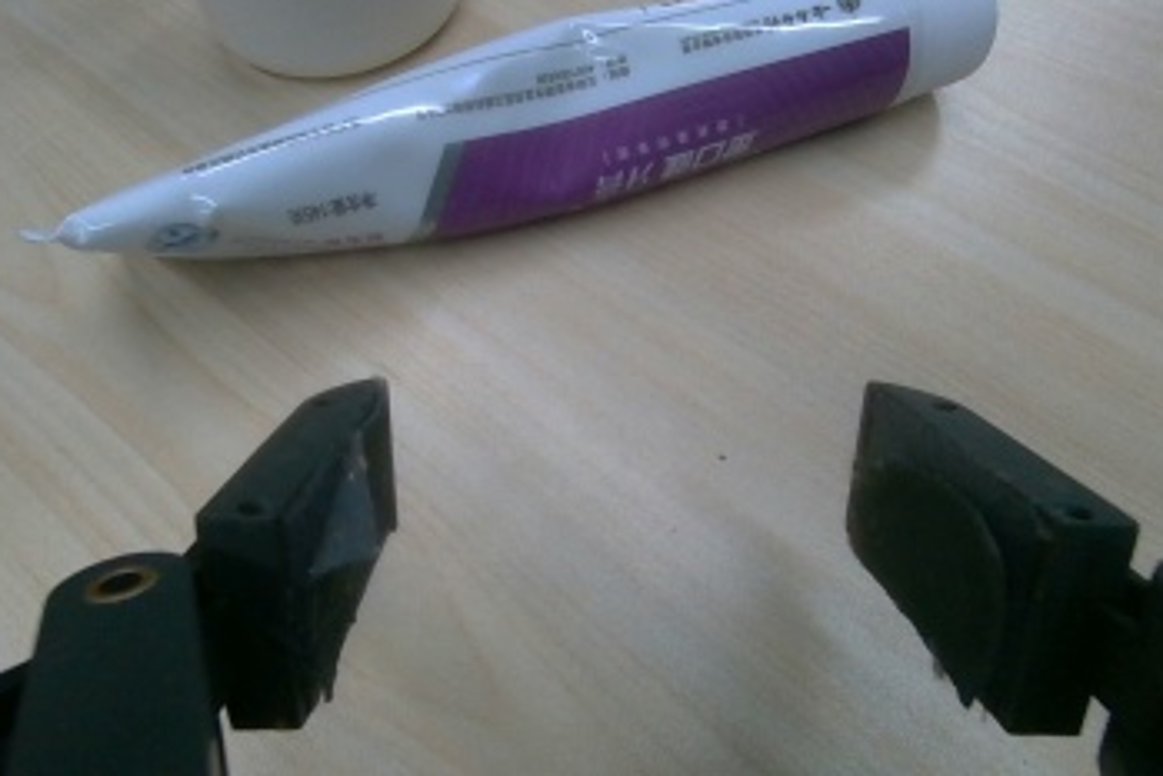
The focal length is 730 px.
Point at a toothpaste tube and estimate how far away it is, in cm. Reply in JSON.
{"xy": [594, 108], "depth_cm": 14.7}
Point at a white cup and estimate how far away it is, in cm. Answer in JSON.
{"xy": [304, 24], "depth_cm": 17.2}
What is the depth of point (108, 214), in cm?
12.6
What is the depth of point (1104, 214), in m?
0.158
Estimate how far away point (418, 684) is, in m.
0.118
